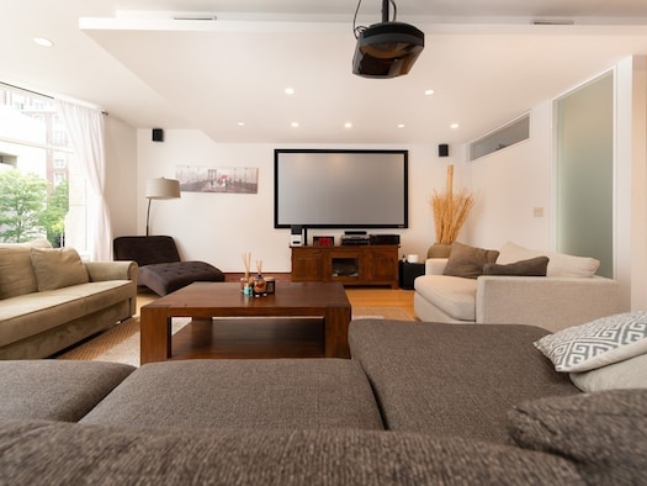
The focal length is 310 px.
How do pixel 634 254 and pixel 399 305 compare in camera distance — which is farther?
pixel 399 305

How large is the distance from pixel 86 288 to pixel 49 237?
2.24 meters

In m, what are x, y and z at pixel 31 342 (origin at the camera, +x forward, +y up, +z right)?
(2.02, -0.65, -1.90)

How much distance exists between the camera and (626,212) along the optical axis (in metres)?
2.59

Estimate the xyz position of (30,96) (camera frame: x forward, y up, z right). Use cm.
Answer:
(380, 179, -360)

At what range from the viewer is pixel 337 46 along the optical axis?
7.94 feet

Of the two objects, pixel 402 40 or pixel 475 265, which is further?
pixel 475 265

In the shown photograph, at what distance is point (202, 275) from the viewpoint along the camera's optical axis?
4.04 metres

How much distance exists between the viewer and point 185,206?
5.23 meters

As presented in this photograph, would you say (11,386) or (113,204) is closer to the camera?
(11,386)

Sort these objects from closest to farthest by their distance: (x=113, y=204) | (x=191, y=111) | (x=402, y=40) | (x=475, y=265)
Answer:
(x=402, y=40)
(x=475, y=265)
(x=191, y=111)
(x=113, y=204)

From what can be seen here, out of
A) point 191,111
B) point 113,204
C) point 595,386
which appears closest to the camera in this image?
point 595,386

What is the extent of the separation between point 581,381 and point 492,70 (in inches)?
112

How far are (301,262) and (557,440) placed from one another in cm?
452

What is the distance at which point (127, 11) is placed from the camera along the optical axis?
93.2 inches

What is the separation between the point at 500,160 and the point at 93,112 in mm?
5798

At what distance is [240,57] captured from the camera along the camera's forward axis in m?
2.57

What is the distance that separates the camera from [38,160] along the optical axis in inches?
158

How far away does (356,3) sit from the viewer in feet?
7.43

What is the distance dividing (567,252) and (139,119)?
5.98 meters

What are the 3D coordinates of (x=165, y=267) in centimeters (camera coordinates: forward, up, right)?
(405, -32, -207)

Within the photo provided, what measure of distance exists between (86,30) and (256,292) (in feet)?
7.32

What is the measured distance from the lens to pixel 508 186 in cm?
422
